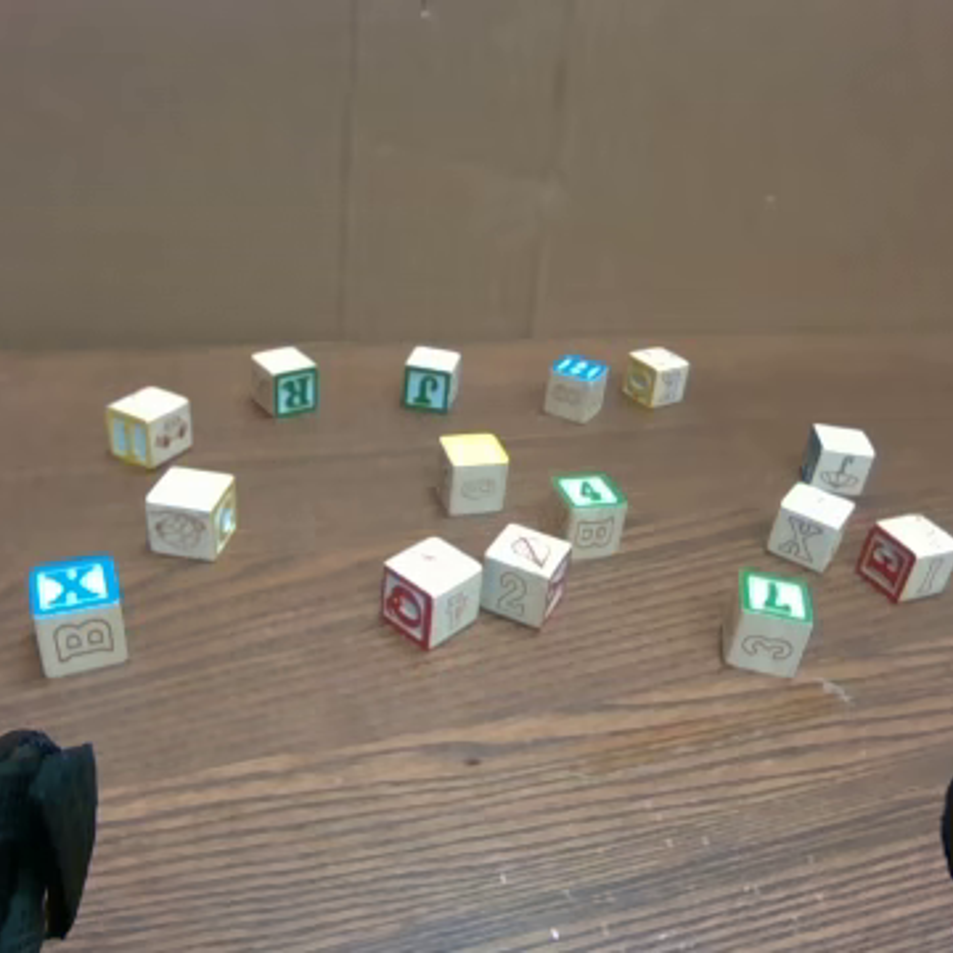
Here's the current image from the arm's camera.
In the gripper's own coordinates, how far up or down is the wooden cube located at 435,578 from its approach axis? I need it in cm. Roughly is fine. down 12 centimeters
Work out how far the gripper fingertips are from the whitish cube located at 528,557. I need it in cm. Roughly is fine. 27 centimeters
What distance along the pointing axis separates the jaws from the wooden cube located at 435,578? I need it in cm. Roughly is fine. 23 centimeters
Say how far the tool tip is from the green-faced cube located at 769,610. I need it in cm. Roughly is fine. 29 centimeters
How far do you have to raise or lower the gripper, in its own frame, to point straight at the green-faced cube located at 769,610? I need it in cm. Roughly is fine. down 13 centimeters
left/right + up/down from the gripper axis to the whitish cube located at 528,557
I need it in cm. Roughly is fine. right 2 centimeters, down 12 centimeters
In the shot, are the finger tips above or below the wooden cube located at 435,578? below
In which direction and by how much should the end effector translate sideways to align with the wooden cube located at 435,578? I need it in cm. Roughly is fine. left 2 centimeters
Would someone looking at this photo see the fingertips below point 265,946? no
